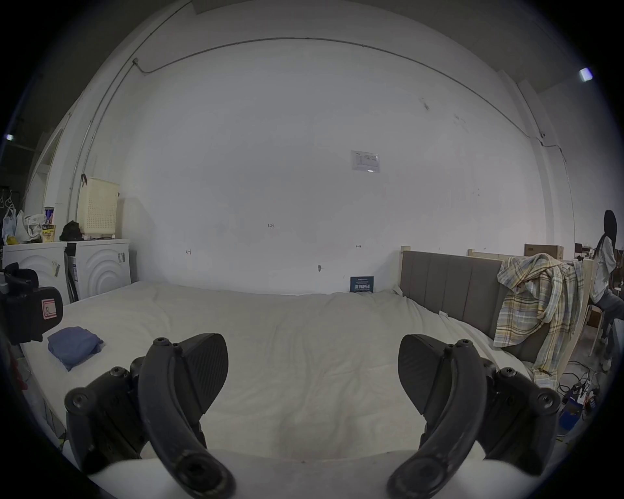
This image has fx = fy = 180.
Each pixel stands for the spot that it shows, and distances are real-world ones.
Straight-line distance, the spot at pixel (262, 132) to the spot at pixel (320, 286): 120.9cm.
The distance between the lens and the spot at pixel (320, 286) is 124.6cm.
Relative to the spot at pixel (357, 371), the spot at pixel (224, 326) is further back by 21.2cm.
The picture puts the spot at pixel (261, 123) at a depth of 116.9cm.
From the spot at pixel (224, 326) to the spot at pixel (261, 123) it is 137.4cm.
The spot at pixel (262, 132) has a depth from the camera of 117.5cm.
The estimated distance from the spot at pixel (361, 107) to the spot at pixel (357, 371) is 172.3cm.
